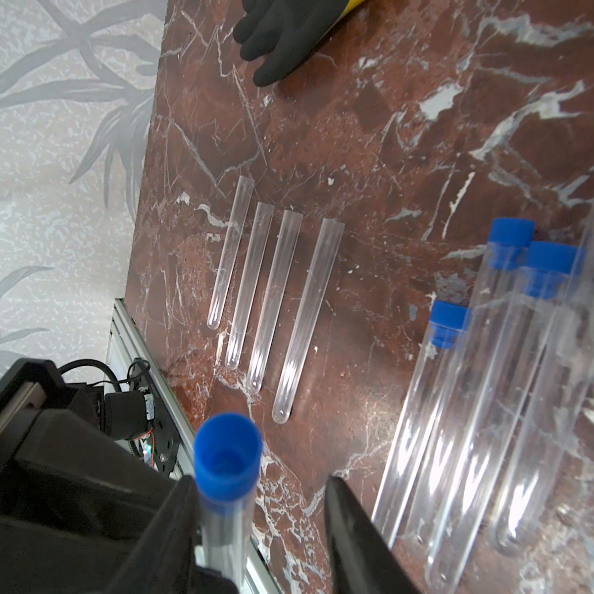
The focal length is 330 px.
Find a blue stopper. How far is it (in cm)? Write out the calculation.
Location: (227, 446)
Edge pixels: (194, 457), (260, 457)
Span in pixels = 260 − 194 = 66 px
True span ≈ 1.5 cm
Depth = focal length × true span ÷ span in pixels = 330 × 1.5 ÷ 66 = 7.5 cm
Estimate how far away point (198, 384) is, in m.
0.40
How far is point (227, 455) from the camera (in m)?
0.08
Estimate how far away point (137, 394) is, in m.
0.49
